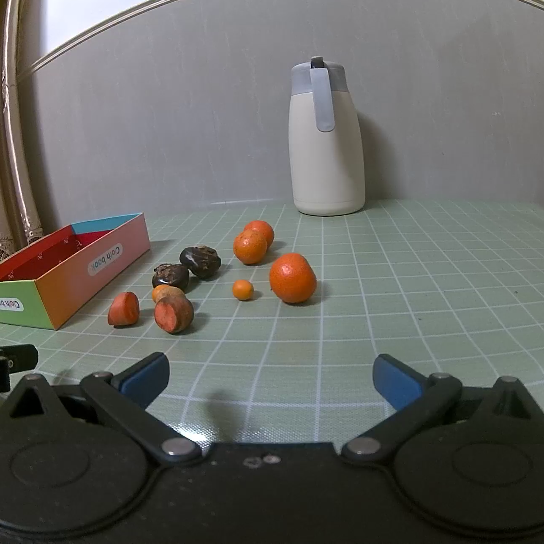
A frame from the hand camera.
**Question:** If the centre marker had to be moved to sit on the colourful box @ (42, 285), should the marker go right or left?
**Answer:** Left

**Question:** If the gripper ignored the item closer to the image's top edge, which of the small orange fruit @ (292, 279) or the cream thermos jug would it pick?
**Answer:** The small orange fruit

**Question:** If the cream thermos jug were moved to exactly where the small orange fruit @ (292, 279) is, would it look smaller in the photo?
**Answer:** No

**Question:** If the camera can't move and both are equally far away, which of the cream thermos jug or the small orange fruit @ (292, 279) would need a more telephoto setting to fill the picture?
**Answer:** The small orange fruit

**Question:** Compared with the cream thermos jug, does the small orange fruit @ (292, 279) need the focus ring turned more toward infinity?
**Answer:** No

**Question:** If claim one is that the small orange fruit @ (292, 279) is narrower than the cream thermos jug and claim two is that the small orange fruit @ (292, 279) is wider than the cream thermos jug, which is mistaken, claim two or claim one?
**Answer:** Claim two

